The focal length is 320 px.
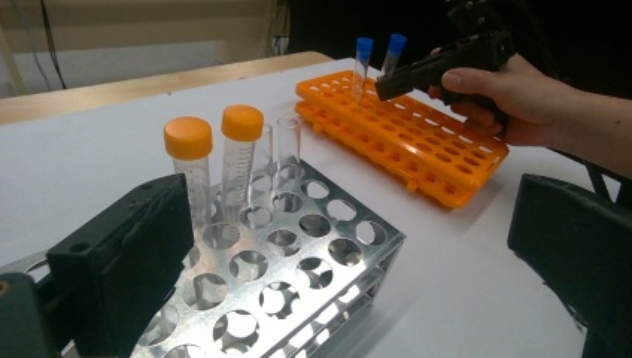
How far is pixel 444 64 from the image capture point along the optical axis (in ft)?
1.08

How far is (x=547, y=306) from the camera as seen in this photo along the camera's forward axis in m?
0.27

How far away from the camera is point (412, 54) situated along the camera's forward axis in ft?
4.02

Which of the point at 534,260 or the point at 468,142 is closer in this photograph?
the point at 534,260

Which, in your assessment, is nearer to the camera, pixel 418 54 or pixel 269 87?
pixel 269 87

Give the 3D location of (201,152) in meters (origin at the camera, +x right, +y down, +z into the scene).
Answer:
(-0.052, -0.012, 0.147)

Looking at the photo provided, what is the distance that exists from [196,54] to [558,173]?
84.66 inches

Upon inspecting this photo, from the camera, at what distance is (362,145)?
37.3 cm

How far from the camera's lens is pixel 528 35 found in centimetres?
94.5

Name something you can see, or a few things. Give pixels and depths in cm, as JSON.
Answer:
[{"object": "metal rack", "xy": [328, 252], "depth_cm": 17.5}]

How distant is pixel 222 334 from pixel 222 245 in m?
0.05

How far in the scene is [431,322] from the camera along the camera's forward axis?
23.6 cm

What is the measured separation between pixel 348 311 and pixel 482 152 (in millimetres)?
240

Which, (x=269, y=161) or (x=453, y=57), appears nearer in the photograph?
(x=269, y=161)

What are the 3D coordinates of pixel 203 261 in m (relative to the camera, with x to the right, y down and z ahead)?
(-0.054, 0.040, 0.156)

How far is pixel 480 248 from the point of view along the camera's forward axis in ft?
1.00

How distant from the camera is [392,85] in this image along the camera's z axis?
0.37 metres

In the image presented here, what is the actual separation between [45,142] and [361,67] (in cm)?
32.4
